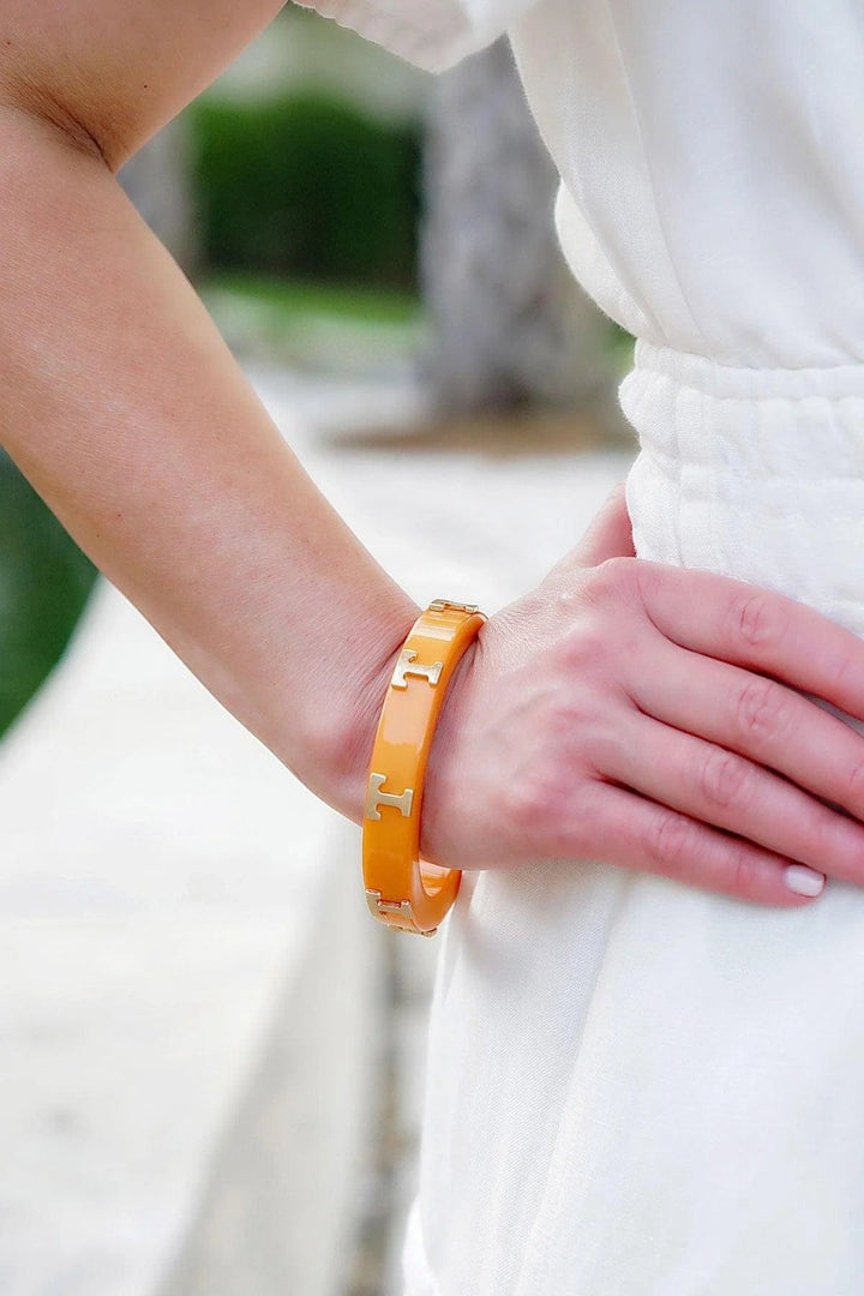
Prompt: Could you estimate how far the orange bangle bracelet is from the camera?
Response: 50.0 cm.

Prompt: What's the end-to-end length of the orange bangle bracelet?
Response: 7.4 cm.

